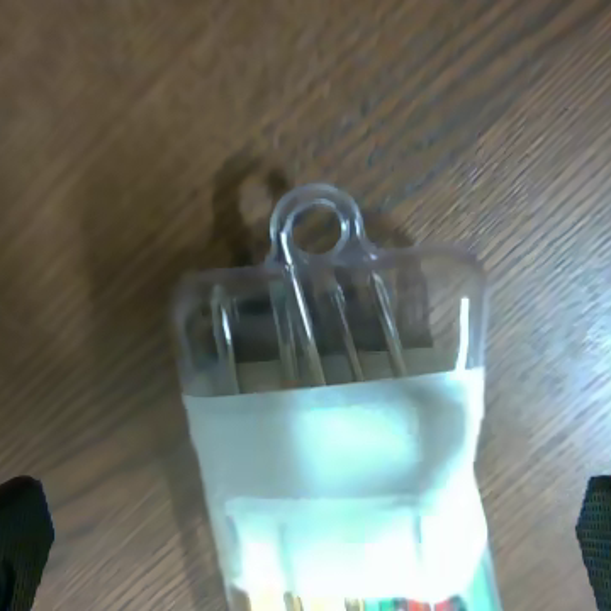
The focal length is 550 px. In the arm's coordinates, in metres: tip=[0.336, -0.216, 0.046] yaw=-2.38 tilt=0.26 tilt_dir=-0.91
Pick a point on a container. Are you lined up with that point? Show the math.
Container: pixel (331, 338)
Going straight down, the gripper lands at: (302, 450)
Offset right in the image ≈ 0.008 m
Offset up in the image ≈ 0.017 m
Image right, in the arm's axes = (cos(yaw), sin(yaw)) = (cos(-2.38), sin(-2.38)) = (-0.724, -0.690)
Image up, in the arm's axes = (-sin(yaw), cos(yaw)) = (0.690, -0.724)
Move = offset right × image right + offset up × image up = 0.008 × (-0.724, -0.690) + 0.017 × (0.690, -0.724) = (0.006, -0.018) m
New position = tip + move = (0.336, -0.216) + (0.006, -0.018) = (0.342, -0.234) m
Length of the move = √(0.006² + (-0.018)²) = 0.019 m
Lined up (within 0.02 m)? 0.019 < 0.02, so yes
